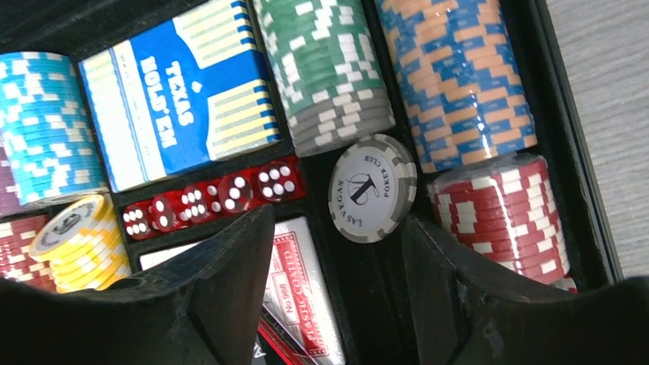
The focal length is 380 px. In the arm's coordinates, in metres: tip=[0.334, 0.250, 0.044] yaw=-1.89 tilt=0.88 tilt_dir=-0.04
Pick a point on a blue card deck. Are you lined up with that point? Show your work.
Blue card deck: at (179, 95)
Spot straight below the gripper: (335, 218)
Offset right in the picture ≈ -0.071 m
Offset up in the picture ≈ 0.051 m
Picture right, in the arm's axes = (cos(yaw), sin(yaw)) = (cos(-1.89), sin(-1.89)) = (-0.314, -0.949)
Picture up, in the arm's axes = (-sin(yaw), cos(yaw)) = (0.949, -0.314)
Move = offset right * picture right + offset up * picture up = -0.071 * (-0.314, -0.949) + 0.051 * (0.949, -0.314) = (0.071, 0.051) m
Goal = tip + move = (0.334, 0.250) + (0.071, 0.051) = (0.405, 0.301) m
Length of the move = sqrt(0.071^2 + 0.051^2) = 0.087 m
Lined up (within 0.02 m)? 0.087 >= 0.02, so no
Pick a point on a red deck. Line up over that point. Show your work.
Red deck: at (306, 294)
Spot straight below the gripper: (335, 218)
Offset right in the picture ≈ -0.013 m
Offset up in the picture ≈ -0.033 m
Picture right, in the arm's axes = (cos(yaw), sin(yaw)) = (cos(-1.89), sin(-1.89)) = (-0.314, -0.949)
Picture up, in the arm's axes = (-sin(yaw), cos(yaw)) = (0.949, -0.314)
Move = offset right * picture right + offset up * picture up = -0.013 * (-0.314, -0.949) + (-0.033) * (0.949, -0.314) = (-0.027, 0.023) m
Goal = tip + move = (0.334, 0.250) + (-0.027, 0.023) = (0.307, 0.273) m
Length of the move = sqrt((-0.027)^2 + 0.023^2) = 0.035 m
Lined up before moving (within 0.02 m)? 0.035 >= 0.02, so no
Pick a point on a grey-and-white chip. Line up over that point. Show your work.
Grey-and-white chip: at (372, 188)
Spot straight below the gripper: (335, 218)
Offset right in the picture ≈ 0.018 m
Offset up in the picture ≈ 0.013 m
Picture right, in the arm's axes = (cos(yaw), sin(yaw)) = (cos(-1.89), sin(-1.89)) = (-0.314, -0.949)
Picture up, in the arm's axes = (-sin(yaw), cos(yaw)) = (0.949, -0.314)
Move = offset right * picture right + offset up * picture up = 0.018 * (-0.314, -0.949) + 0.013 * (0.949, -0.314) = (0.007, -0.021) m
Goal = tip + move = (0.334, 0.250) + (0.007, -0.021) = (0.341, 0.229) m
Length of the move = sqrt(0.007^2 + (-0.021)^2) = 0.022 m
Lined up before moving (within 0.02 m)? 0.022 >= 0.02, so no
